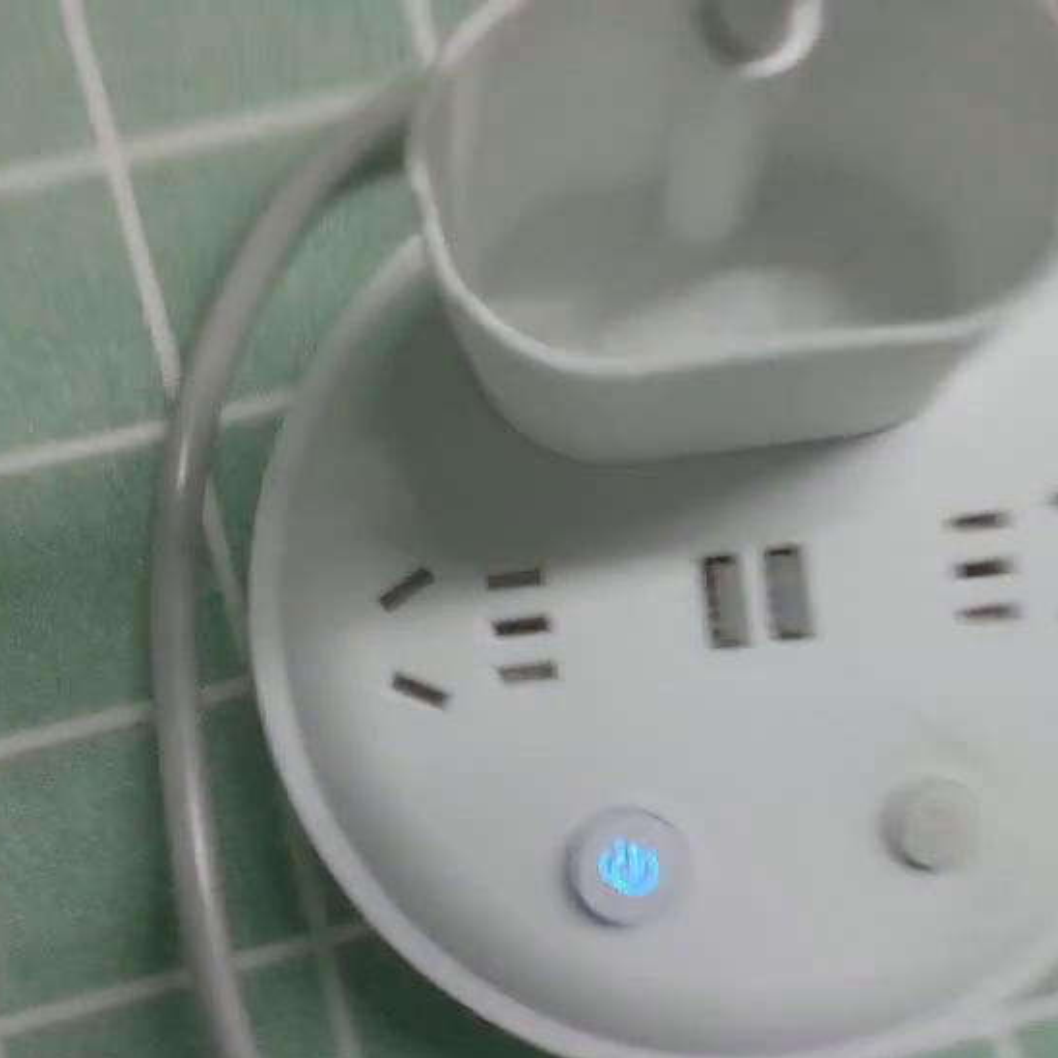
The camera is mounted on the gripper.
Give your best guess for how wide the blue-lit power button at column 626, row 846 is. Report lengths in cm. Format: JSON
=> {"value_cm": 1.7}
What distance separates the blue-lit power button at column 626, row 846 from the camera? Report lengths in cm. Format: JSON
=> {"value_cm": 24.1}
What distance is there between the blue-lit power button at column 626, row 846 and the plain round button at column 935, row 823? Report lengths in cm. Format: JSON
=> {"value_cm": 4.4}
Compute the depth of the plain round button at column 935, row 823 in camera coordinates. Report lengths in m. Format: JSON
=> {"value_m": 0.246}
